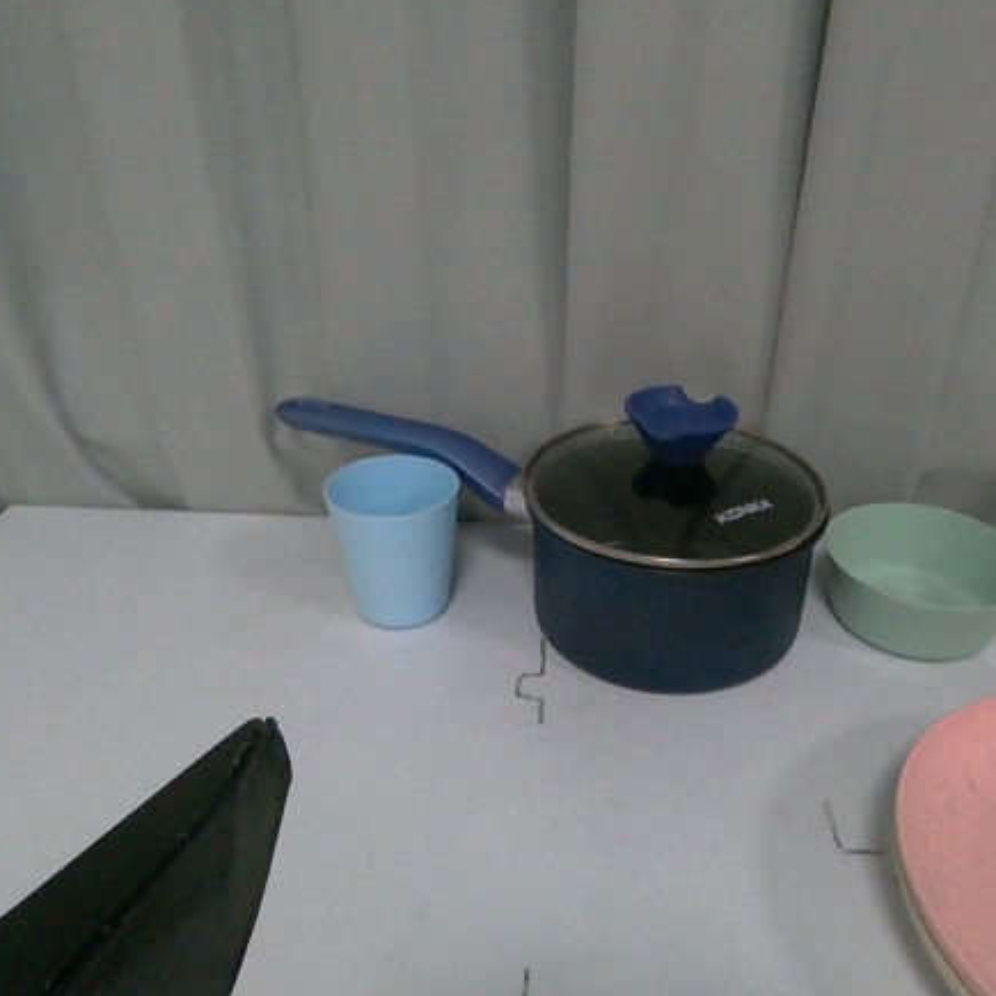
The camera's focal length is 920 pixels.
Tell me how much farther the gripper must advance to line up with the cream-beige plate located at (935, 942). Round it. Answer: The cream-beige plate located at (935, 942): 6 inches.
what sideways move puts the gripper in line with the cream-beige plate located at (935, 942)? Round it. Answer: 5 inches right, more or less.
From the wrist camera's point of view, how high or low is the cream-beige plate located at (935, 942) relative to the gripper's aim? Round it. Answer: It's 9 inches down.
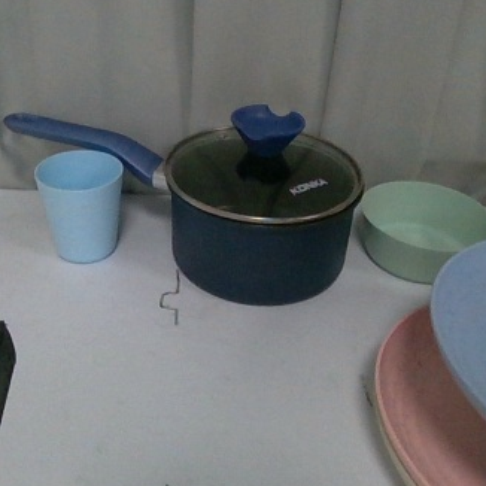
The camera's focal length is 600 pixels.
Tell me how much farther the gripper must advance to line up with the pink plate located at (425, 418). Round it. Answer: The pink plate located at (425, 418): 7 inches.
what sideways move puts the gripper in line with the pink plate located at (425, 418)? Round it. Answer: 6 inches right, more or less.
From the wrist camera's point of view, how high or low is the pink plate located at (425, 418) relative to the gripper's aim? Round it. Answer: It's 10 inches down.
